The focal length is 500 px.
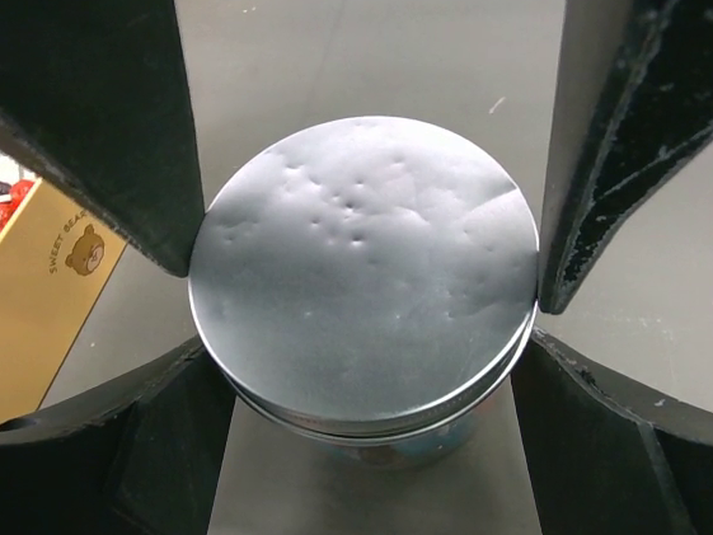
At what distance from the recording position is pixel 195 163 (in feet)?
0.397

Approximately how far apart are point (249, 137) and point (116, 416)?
18.4cm

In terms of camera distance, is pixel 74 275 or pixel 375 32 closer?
pixel 74 275

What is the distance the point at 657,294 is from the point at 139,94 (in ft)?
0.544

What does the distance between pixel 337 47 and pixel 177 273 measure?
0.605 feet

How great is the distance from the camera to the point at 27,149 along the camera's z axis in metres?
0.079

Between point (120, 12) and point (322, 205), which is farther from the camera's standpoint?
point (322, 205)

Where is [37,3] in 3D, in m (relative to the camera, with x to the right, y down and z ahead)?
(-0.048, -0.040, 0.075)

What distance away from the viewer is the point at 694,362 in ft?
0.500

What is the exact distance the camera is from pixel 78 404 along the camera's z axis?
8.6 centimetres

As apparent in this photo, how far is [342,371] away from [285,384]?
12mm

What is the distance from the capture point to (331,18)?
274 mm

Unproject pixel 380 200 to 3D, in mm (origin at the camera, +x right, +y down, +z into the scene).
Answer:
(6, -16, 118)

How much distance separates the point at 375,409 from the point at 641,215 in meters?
0.141

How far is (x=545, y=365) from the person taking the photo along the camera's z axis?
10.8 cm

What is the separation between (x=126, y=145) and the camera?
0.097 m

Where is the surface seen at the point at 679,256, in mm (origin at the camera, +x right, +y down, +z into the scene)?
(113, -4, 170)

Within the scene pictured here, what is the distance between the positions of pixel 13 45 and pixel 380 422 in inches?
3.35

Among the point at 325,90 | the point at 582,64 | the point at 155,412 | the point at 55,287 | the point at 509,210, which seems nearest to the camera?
the point at 582,64

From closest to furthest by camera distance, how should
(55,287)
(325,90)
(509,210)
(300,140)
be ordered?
(509,210) → (300,140) → (55,287) → (325,90)

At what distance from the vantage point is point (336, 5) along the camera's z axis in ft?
0.911

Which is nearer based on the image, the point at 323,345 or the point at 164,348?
the point at 323,345

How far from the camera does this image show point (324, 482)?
6.24 inches
